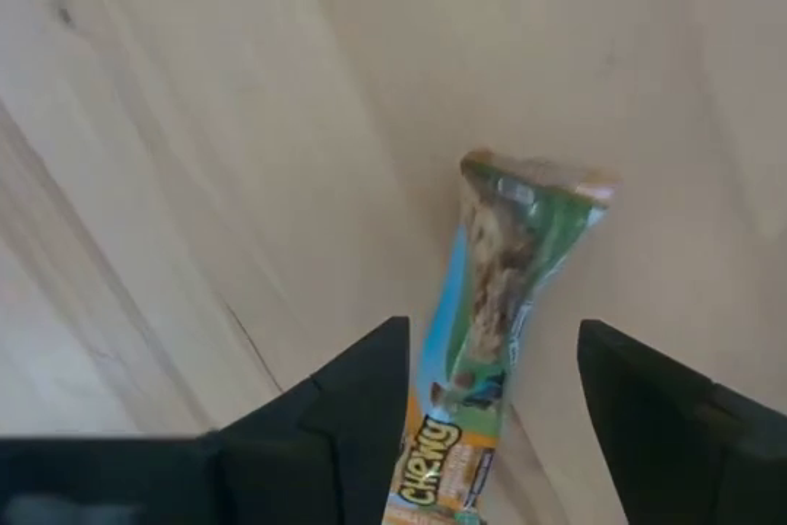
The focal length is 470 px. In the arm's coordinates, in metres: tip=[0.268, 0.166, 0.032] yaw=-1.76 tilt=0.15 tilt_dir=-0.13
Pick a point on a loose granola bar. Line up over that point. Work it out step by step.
Loose granola bar: pixel (488, 336)
Spot straight below the gripper: (486, 301)
Gap right in the image: about 0.001 m
Gap up in the image: about -0.011 m
Image right, in the arm's axes = (cos(yaw), sin(yaw)) = (cos(-1.76), sin(-1.76)) = (-0.188, -0.982)
Image up, in the arm's axes = (-sin(yaw), cos(yaw)) = (0.982, -0.188)
Move = gap right * image right + gap up * image up = 0.001 * (-0.188, -0.982) + (-0.011) * (0.982, -0.188) = (-0.011, 0.001) m
Goal = tip + move = (0.268, 0.166) + (-0.011, 0.001) = (0.257, 0.167) m
Length of the move = sqrt((-0.011)^2 + 0.001^2) = 0.011 m
Lined up before moving (within 0.02 m)? 0.011 < 0.02, so yes
